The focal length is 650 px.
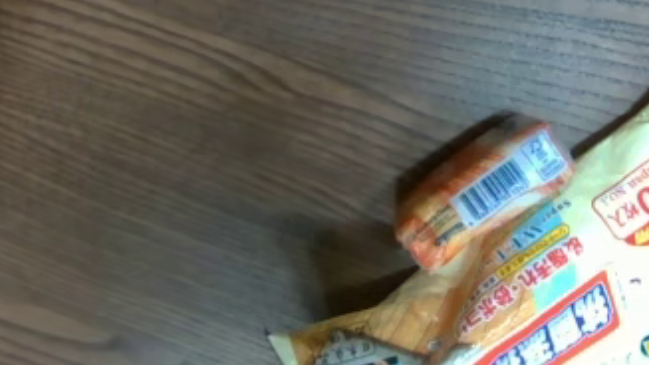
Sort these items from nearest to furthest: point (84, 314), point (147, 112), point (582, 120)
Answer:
1. point (582, 120)
2. point (147, 112)
3. point (84, 314)

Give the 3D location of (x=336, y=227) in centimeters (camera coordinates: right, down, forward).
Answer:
(0.6, 2.2, 31.4)

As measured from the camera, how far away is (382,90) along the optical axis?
0.301 metres

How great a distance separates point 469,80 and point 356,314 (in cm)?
11.8

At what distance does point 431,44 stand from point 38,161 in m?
0.200

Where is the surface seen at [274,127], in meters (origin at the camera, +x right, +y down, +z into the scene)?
(-0.023, -0.026, 0.309)

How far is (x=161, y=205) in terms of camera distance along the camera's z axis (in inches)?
12.66

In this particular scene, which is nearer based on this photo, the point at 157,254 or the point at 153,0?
the point at 153,0

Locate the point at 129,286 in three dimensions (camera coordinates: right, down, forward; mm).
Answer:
(-99, 53, 331)

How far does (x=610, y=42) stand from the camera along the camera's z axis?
28.6 centimetres

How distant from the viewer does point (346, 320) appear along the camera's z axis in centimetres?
27.8

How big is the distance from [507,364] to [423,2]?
164mm

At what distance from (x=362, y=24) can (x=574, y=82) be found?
101 millimetres

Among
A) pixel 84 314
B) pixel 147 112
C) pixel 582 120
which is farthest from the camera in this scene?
pixel 84 314

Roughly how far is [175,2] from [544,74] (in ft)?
0.570

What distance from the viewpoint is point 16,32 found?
1.032 ft

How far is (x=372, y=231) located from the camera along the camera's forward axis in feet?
1.025

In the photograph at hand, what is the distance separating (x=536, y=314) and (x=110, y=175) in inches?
8.30

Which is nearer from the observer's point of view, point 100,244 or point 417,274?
point 417,274

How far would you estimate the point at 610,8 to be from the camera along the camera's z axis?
0.284 meters

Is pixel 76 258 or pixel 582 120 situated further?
pixel 76 258

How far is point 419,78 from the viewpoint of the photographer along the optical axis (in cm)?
29.8

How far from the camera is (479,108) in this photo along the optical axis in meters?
0.297
